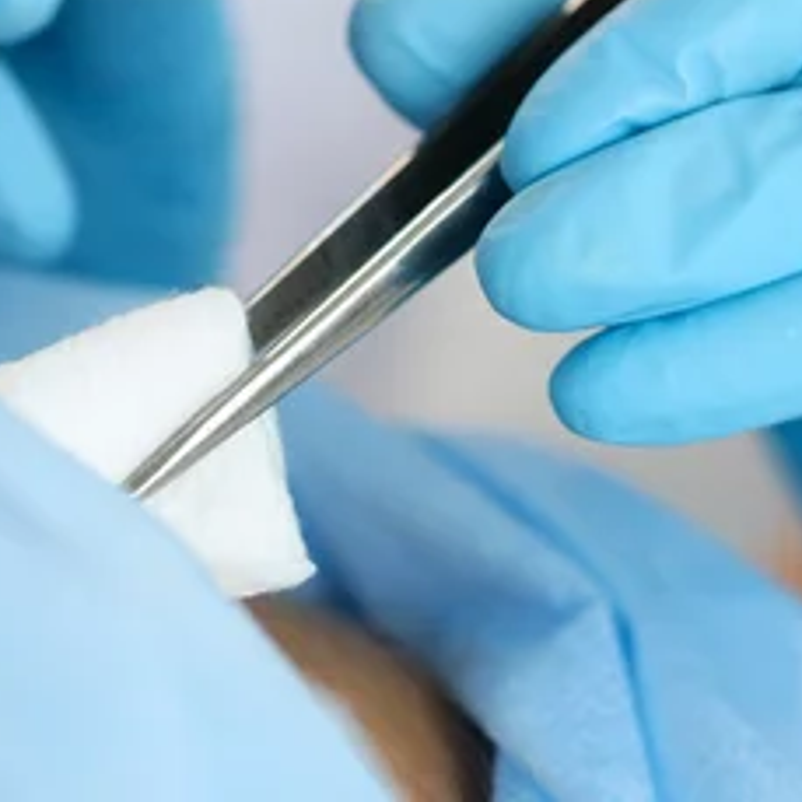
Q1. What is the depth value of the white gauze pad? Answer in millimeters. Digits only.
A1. 362

